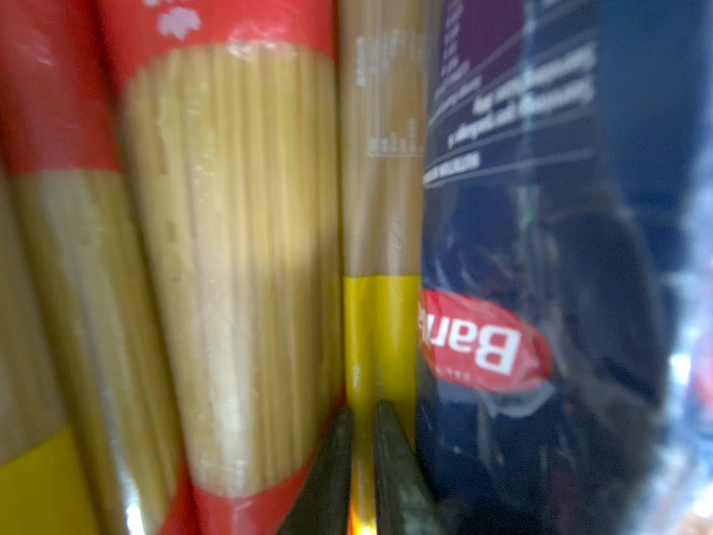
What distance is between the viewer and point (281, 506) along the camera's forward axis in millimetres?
84

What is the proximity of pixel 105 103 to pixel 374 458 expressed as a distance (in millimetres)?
113

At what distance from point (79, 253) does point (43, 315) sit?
0.050ft

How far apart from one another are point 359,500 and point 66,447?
2.94 inches

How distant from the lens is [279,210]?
0.249 feet

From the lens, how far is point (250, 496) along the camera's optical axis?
81 mm

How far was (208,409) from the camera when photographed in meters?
0.079

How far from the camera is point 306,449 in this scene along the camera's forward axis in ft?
0.279

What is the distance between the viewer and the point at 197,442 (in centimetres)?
8.2

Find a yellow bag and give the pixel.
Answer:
[380, 323]

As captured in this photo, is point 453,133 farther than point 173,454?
No

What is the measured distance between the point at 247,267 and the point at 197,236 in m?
0.014

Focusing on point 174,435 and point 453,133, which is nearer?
point 453,133

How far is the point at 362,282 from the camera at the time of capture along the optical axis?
3.37 inches

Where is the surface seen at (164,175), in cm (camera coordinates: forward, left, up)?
(7.3, 4.6, 2.1)

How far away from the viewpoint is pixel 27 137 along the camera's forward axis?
0.068 metres

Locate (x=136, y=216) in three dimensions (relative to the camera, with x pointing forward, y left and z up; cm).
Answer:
(8.1, 5.9, 1.3)
